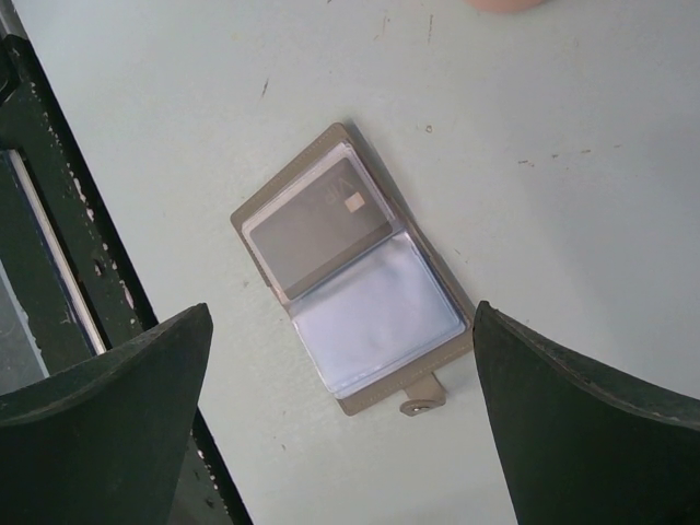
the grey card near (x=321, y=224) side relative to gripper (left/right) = Left
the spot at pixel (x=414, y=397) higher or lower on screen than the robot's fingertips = Lower
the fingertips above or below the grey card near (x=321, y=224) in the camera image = Below
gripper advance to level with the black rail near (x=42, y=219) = 20.2 centimetres
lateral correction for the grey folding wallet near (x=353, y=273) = 0.7 centimetres to the right
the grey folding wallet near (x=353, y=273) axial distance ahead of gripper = 9.6 centimetres
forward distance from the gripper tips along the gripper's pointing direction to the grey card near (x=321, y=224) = 12.3 centimetres
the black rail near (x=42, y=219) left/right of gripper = Left
